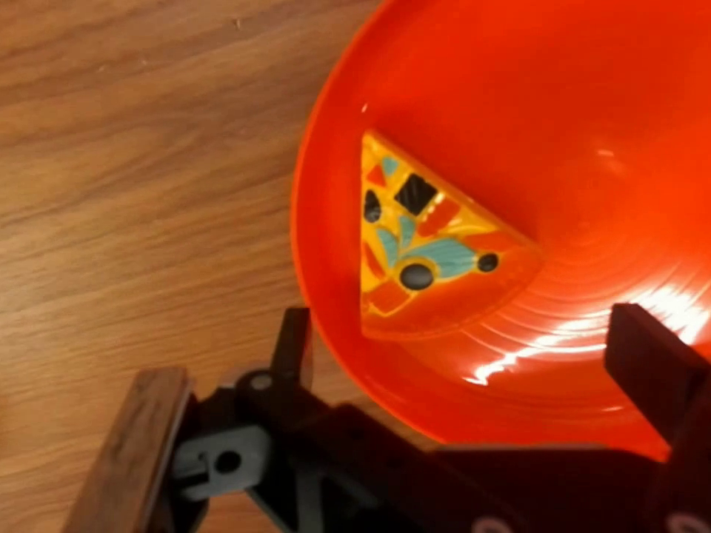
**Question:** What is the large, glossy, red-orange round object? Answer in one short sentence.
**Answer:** It is a plate or shallow dish.

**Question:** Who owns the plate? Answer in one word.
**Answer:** Unknown

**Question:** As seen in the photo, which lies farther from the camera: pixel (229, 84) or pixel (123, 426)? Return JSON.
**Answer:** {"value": "pixel (229, 84)"}

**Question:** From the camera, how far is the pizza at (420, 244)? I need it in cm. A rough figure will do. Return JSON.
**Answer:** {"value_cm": 18}

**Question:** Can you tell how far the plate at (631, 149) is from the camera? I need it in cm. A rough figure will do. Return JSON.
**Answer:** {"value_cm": 17}

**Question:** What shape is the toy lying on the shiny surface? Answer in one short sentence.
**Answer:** It is a wedge, roughly triangular with one curved edge.

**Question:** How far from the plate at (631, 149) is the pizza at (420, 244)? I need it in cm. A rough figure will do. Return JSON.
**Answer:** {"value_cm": 7}

